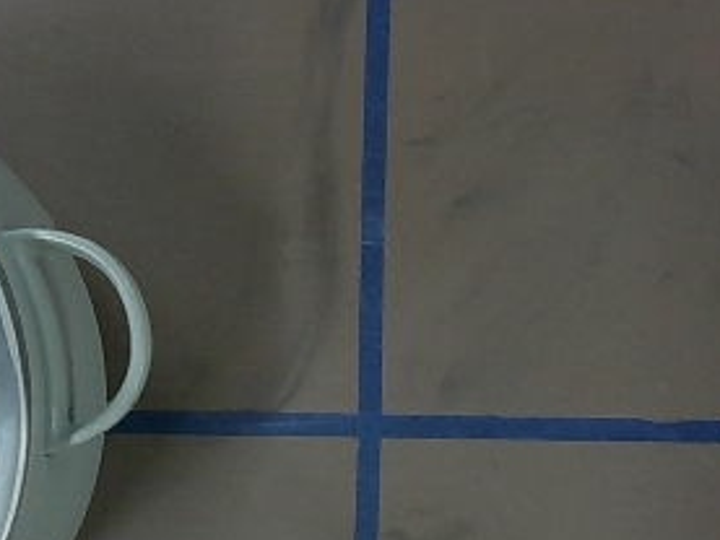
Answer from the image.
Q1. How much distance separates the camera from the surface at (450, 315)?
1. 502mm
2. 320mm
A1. 1

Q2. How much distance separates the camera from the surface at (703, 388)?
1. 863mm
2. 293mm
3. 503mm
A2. 3

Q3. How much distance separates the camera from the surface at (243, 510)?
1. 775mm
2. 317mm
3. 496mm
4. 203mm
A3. 3

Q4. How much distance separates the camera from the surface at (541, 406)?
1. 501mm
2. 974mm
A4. 1

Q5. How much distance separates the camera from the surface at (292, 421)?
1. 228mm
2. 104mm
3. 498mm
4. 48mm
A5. 3

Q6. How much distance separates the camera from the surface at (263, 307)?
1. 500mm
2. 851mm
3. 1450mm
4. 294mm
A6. 1

